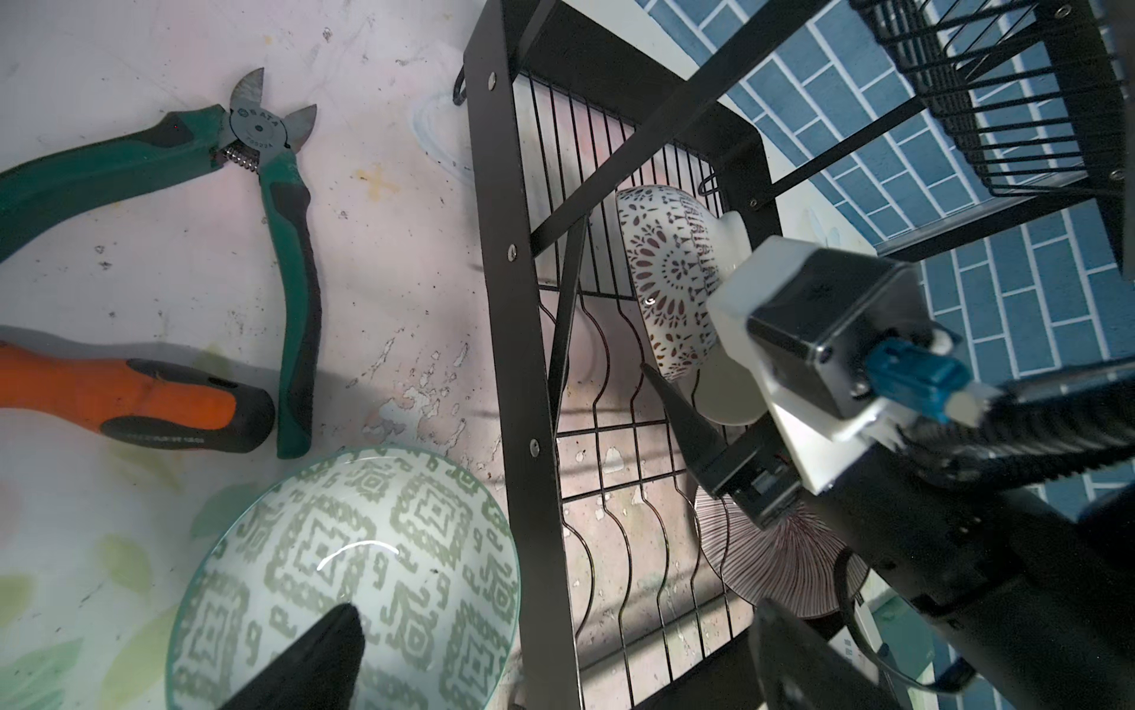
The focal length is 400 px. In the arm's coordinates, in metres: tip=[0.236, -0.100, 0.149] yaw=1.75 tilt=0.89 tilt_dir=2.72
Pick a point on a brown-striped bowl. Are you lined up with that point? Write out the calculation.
Brown-striped bowl: pixel (787, 571)
Spot straight below the gripper: (399, 552)
Error right in the picture ~ 0.274 m
Error up in the picture ~ -0.031 m
Picture right, in the arm's axes = (cos(yaw), sin(yaw)) = (cos(1.75), sin(1.75)) = (-0.178, 0.984)
Picture up, in the arm's axes = (-sin(yaw), cos(yaw)) = (-0.984, -0.178)
Move = error right * picture right + error up * picture up = 0.274 * (-0.178, 0.984) + (-0.031) * (-0.984, -0.178) = (-0.018, 0.275) m
Target = tip + move = (0.236, -0.100) + (-0.018, 0.275) = (0.218, 0.175) m
Distance to move = sqrt((-0.018)**2 + 0.275**2) = 0.276 m
Lined up (within 0.02 m)? 0.276 >= 0.02, so no
